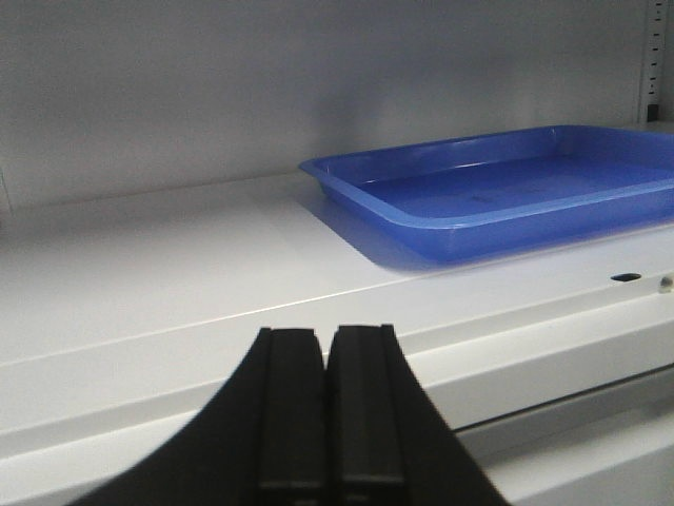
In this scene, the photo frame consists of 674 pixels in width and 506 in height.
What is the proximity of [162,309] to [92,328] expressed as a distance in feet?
0.12

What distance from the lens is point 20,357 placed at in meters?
0.25

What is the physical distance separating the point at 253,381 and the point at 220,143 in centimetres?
53.7

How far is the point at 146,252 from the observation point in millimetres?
387

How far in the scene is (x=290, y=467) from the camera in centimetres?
7.4

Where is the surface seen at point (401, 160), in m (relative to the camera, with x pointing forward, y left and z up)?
(0.537, -0.079, 0.071)

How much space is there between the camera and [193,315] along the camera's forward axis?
280 mm

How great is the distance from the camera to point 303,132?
62.9 cm

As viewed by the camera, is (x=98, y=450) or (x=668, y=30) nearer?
(x=98, y=450)

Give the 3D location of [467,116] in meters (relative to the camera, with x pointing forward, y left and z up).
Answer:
(0.689, -0.187, 0.150)

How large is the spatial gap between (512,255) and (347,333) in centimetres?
23.6

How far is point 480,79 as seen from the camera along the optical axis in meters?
0.68

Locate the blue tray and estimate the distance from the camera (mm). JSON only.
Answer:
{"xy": [495, 196], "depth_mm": 445}

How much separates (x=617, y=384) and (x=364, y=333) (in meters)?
0.20

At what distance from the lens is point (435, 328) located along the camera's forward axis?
24.1cm

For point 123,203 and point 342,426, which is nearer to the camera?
point 342,426

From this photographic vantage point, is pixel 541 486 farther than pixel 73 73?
No

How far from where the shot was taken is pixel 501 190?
0.46m
